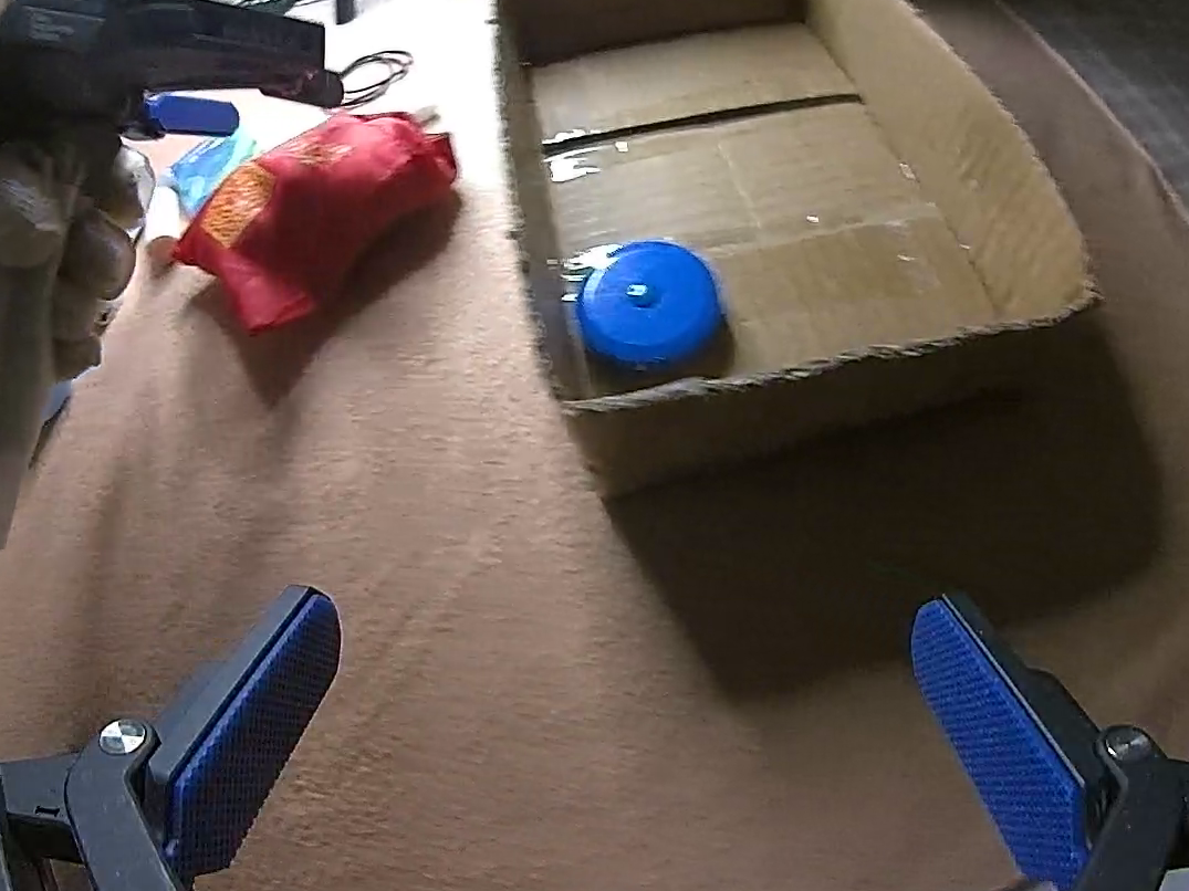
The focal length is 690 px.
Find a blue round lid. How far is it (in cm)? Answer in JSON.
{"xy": [647, 311], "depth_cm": 22.7}
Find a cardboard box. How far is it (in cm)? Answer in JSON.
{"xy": [732, 91], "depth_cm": 29.8}
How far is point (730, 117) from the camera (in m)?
0.29
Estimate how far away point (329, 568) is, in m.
0.22
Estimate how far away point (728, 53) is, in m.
0.31
